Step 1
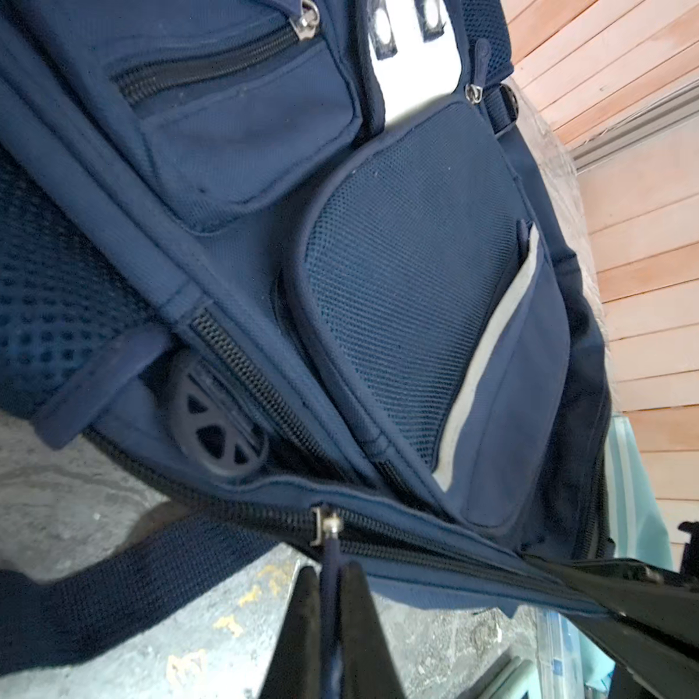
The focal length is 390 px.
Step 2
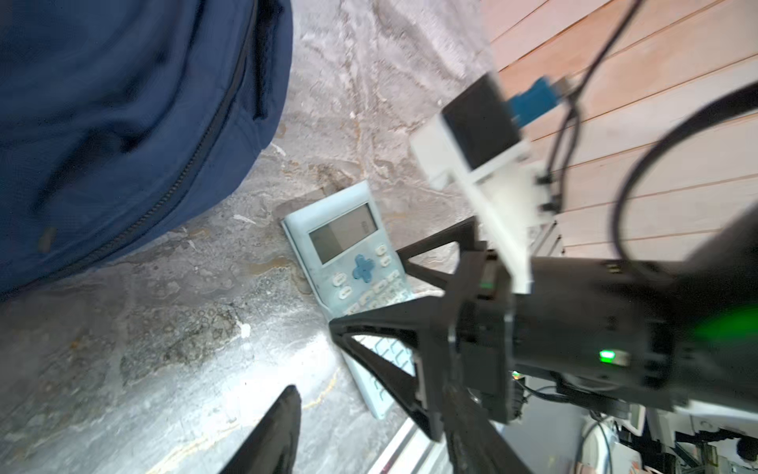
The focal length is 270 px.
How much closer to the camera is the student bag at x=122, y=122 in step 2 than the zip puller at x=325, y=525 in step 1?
1.1 inches
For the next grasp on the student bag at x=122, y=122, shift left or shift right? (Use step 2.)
Left
